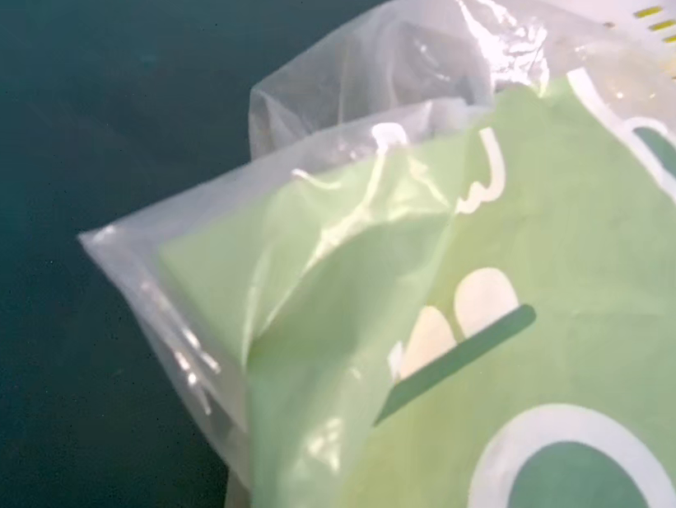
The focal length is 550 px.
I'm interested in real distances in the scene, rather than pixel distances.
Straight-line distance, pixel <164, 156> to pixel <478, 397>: nine centimetres.
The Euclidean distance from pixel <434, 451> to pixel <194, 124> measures nine centimetres.
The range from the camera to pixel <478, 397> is eleven centimetres.
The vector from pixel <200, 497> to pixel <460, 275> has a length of seven centimetres.
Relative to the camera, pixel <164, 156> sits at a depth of thirteen centimetres.
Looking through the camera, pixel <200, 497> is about thirteen centimetres away.
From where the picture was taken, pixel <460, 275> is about twelve centimetres away.
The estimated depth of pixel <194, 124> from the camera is fourteen centimetres.
